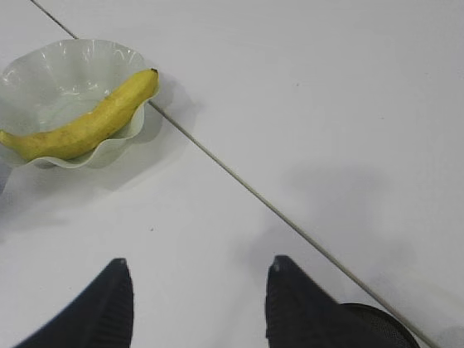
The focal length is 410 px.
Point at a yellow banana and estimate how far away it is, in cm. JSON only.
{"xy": [78, 137], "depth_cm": 49.6}
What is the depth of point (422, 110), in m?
0.517
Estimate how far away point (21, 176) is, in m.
0.514
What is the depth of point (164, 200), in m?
0.475
